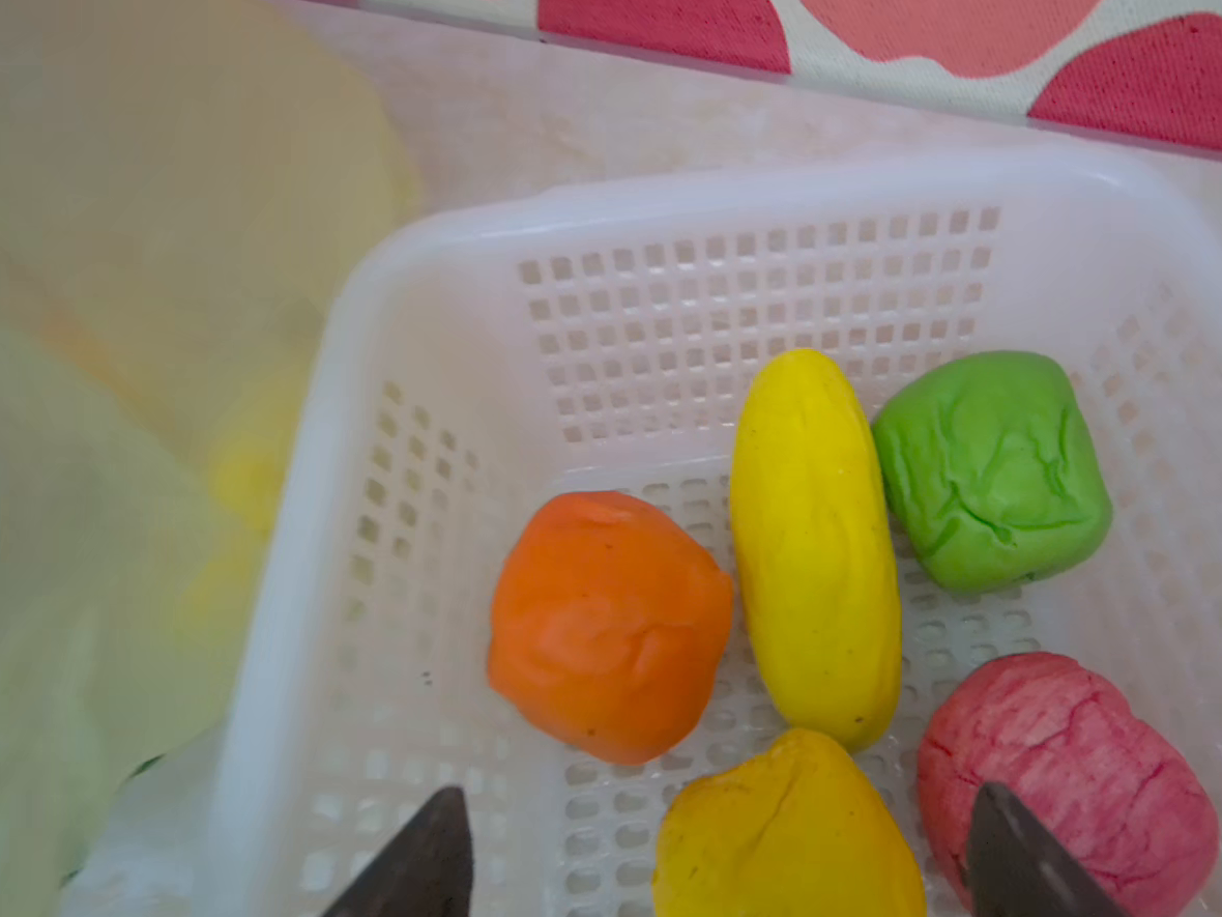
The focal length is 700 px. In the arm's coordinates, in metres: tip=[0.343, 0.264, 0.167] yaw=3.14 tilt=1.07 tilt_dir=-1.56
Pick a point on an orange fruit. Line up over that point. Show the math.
Orange fruit: pixel (610, 624)
Spot straight below the gripper: (720, 866)
Gap right in the picture ~ -0.029 m
Gap up in the picture ~ 0.054 m
Picture right, in the arm's axes = (cos(yaw), sin(yaw)) = (cos(3.14), sin(3.14)) = (-1.000, 0.002)
Picture up, in the arm's axes = (-sin(yaw), cos(yaw)) = (-0.002, -1.000)
Move = gap right * picture right + gap up * picture up = -0.029 * (-1.000, 0.002) + 0.054 * (-0.002, -1.000) = (0.029, -0.054) m
Target = tip + move = (0.343, 0.264) + (0.029, -0.054) = (0.372, 0.210) m
Length of the move = sqrt(0.029**2 + (-0.054)**2) = 0.061 m
Lined up before the move (within 0.02 m)? 0.061 >= 0.02, so no
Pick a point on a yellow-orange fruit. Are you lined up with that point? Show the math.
Yellow-orange fruit: pixel (786, 909)
Spot straight below the gripper: (720, 866)
Gap right in the picture ~ 0.014 m
Gap up in the picture ~ -0.007 m
Picture right, in the arm's axes = (cos(yaw), sin(yaw)) = (cos(3.14), sin(3.14)) = (-1.000, 0.002)
Picture up, in the arm's axes = (-sin(yaw), cos(yaw)) = (-0.002, -1.000)
Move = gap right * picture right + gap up * picture up = 0.014 * (-1.000, 0.002) + (-0.007) * (-0.002, -1.000) = (-0.014, 0.007) m
Target = tip + move = (0.343, 0.264) + (-0.014, 0.007) = (0.329, 0.271) m
Length of the move = sqrt((-0.014)**2 + 0.007**2) = 0.016 m
Lined up (within 0.02 m)? 0.016 < 0.02, so yes
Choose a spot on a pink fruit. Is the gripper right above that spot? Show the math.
Pink fruit: pixel (1066, 779)
Spot straight below the gripper: (720, 866)
Gap right in the picture ~ 0.083 m
Gap up in the picture ~ 0.016 m
Picture right, in the arm's axes = (cos(yaw), sin(yaw)) = (cos(3.14), sin(3.14)) = (-1.000, 0.002)
Picture up, in the arm's axes = (-sin(yaw), cos(yaw)) = (-0.002, -1.000)
Move = gap right * picture right + gap up * picture up = 0.083 * (-1.000, 0.002) + 0.016 * (-0.002, -1.000) = (-0.083, -0.016) m
Target = tip + move = (0.343, 0.264) + (-0.083, -0.016) = (0.260, 0.248) m
Length of the move = sqrt((-0.083)**2 + (-0.016)**2) = 0.085 m
Lined up (within 0.02 m)? 0.085 >= 0.02, so no
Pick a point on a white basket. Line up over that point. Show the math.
White basket: pixel (745, 189)
Spot straight below the gripper: (720, 866)
Gap right in the picture ~ 0.012 m
Gap up in the picture ~ 0.176 m
Picture right, in the arm's axes = (cos(yaw), sin(yaw)) = (cos(3.14), sin(3.14)) = (-1.000, 0.002)
Picture up, in the arm's axes = (-sin(yaw), cos(yaw)) = (-0.002, -1.000)
Move = gap right * picture right + gap up * picture up = 0.012 * (-1.000, 0.002) + 0.176 * (-0.002, -1.000) = (-0.012, -0.176) m
Target = tip + move = (0.343, 0.264) + (-0.012, -0.176) = (0.331, 0.088) m
Length of the move = sqrt((-0.012)**2 + (-0.176)**2) = 0.176 m
Lined up before the move (within 0.02 m)? 0.176 >= 0.02, so no
